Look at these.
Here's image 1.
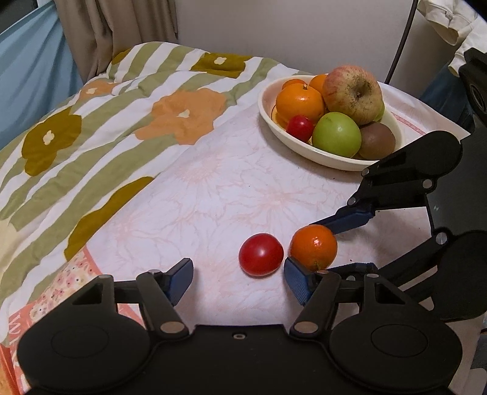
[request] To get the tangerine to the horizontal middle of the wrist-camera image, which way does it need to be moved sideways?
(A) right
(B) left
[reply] (B)
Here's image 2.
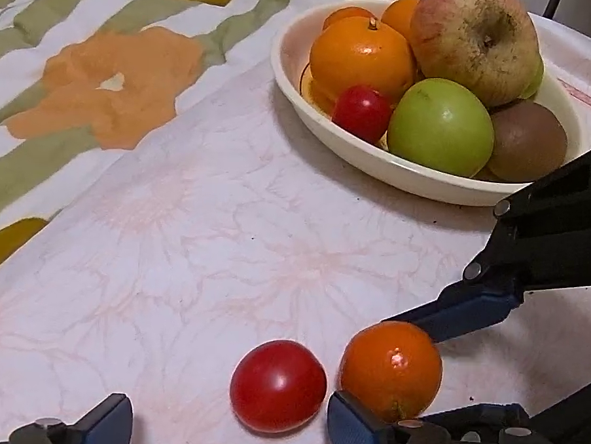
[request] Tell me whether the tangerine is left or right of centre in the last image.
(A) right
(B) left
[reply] (A)
